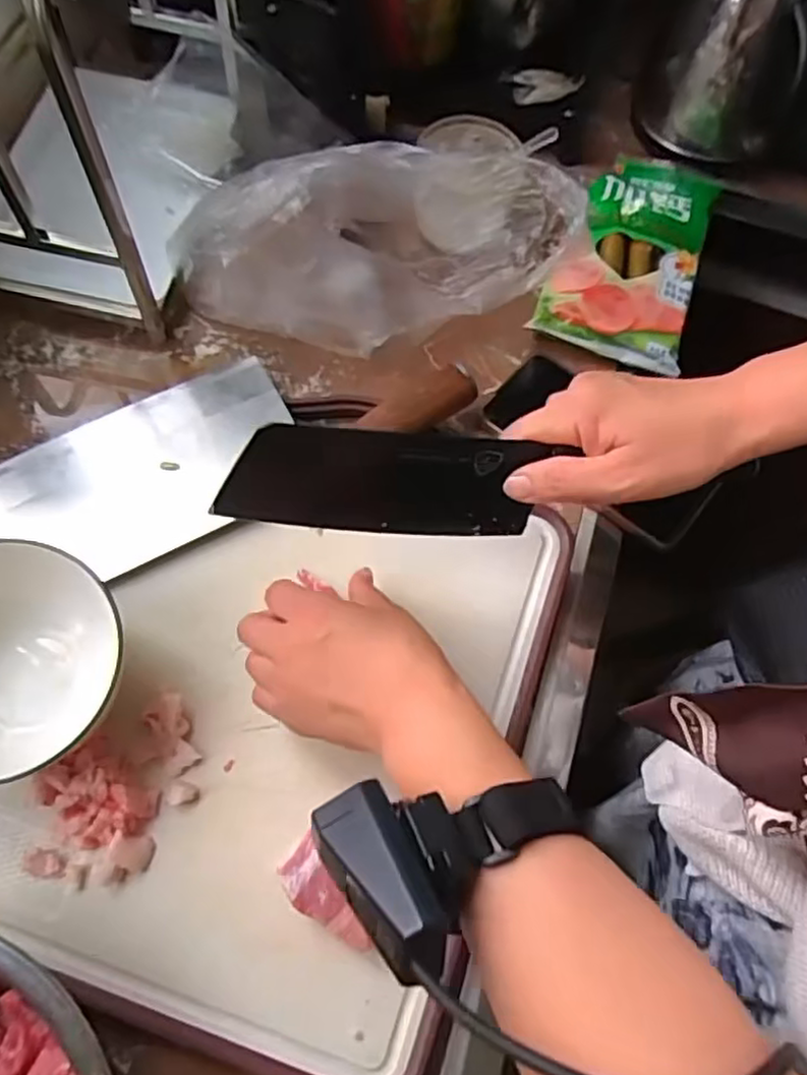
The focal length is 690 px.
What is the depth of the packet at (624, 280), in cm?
53.8
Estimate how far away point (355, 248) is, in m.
0.415
